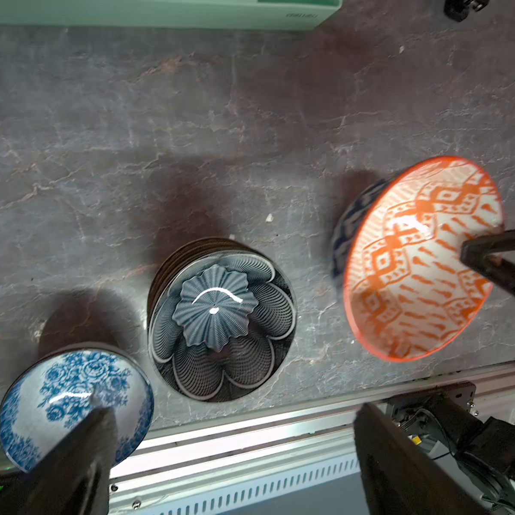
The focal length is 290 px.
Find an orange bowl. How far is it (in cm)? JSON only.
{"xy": [415, 295], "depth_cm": 21.4}
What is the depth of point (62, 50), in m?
0.23
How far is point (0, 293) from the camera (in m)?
0.25
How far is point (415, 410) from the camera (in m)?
0.46
